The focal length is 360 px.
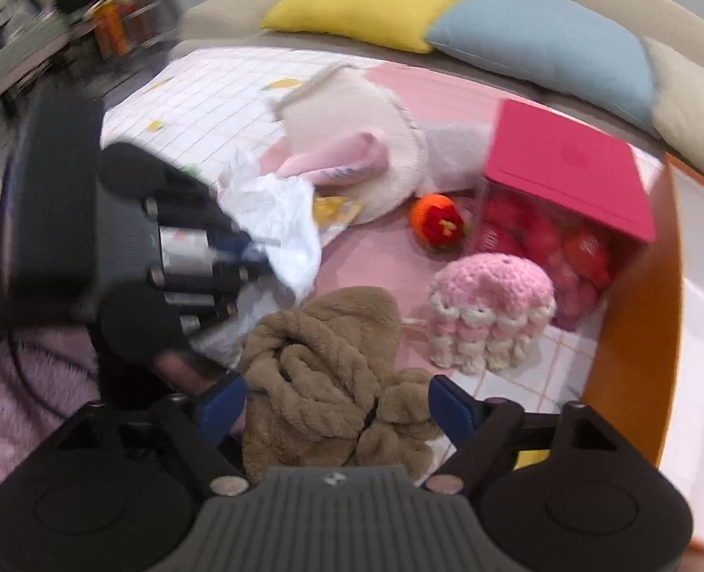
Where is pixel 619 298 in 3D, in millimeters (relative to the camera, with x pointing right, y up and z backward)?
(209, -9, -231)

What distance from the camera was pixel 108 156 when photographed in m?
0.160

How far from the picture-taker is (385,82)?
49.2 centimetres

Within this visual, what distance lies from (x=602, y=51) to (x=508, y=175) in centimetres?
51.5

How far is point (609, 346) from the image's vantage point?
0.705ft

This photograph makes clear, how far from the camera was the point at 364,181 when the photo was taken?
0.290m

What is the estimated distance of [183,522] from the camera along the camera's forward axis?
1.69 inches

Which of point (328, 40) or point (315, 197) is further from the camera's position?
point (328, 40)

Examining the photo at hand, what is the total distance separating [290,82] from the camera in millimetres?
515

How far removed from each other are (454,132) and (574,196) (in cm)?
17.6

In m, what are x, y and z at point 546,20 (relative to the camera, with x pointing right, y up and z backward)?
(0.347, 0.469, -0.449)

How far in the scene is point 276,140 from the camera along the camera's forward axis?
1.374 ft

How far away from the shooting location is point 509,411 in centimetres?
8.5

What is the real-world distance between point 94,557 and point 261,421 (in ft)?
0.502

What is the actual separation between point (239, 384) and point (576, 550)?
0.109 metres

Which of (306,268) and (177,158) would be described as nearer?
(306,268)

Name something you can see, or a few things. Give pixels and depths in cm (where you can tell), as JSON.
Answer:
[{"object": "small orange knitted fruit", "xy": [436, 222], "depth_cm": 27.3}, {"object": "light blue pillow", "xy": [544, 46], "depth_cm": 43.0}, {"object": "red box", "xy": [568, 173], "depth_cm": 18.8}, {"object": "brown plush toy", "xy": [323, 379]}, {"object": "orange board", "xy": [637, 334], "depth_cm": 17.3}, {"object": "white grid-patterned sheet", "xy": [207, 100], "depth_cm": 51.5}]
